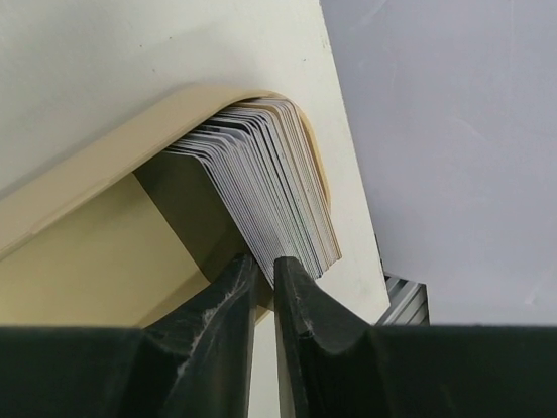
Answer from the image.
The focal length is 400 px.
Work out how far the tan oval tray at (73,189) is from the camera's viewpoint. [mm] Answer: It's roughly 133 mm from the lens.
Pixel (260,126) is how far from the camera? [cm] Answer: It's about 14.6 cm away.
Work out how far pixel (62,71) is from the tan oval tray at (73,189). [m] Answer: Around 0.051 m, point to point.
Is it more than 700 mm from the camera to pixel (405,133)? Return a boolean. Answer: false
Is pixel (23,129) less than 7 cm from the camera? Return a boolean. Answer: false
